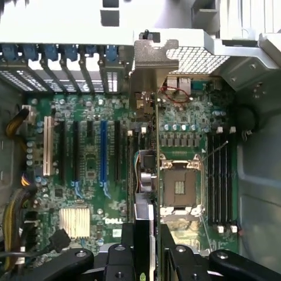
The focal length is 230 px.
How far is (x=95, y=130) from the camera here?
1.139 ft

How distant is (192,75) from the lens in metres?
0.336

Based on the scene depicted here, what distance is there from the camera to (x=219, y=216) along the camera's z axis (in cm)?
35.7

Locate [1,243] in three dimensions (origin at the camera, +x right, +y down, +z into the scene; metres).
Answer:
(-0.177, 0.132, 0.280)

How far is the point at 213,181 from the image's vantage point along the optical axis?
36.0 cm

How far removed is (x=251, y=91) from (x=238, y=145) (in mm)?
88

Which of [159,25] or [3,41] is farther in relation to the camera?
[159,25]

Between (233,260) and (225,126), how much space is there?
0.301m

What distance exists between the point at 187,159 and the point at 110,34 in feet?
0.728

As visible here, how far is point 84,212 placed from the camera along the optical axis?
1.101 feet

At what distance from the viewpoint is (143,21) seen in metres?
0.383

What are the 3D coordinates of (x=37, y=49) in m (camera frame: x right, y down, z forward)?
(-0.107, -0.094, 0.231)

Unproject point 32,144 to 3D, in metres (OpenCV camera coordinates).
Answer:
(-0.160, 0.006, 0.332)

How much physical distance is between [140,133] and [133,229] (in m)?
0.235

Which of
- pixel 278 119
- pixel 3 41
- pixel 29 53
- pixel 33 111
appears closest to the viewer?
pixel 3 41

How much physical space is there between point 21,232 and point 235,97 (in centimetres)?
37.6

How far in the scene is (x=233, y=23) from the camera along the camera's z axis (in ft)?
1.324

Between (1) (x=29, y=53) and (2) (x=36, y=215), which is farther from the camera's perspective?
(2) (x=36, y=215)

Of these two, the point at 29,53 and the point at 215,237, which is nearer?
the point at 29,53

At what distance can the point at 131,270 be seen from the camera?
81 millimetres

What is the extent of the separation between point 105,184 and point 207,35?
227 millimetres

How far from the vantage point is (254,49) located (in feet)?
0.769

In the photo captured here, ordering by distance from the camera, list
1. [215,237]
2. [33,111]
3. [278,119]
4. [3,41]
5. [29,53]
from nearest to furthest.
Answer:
[3,41] → [29,53] → [278,119] → [33,111] → [215,237]
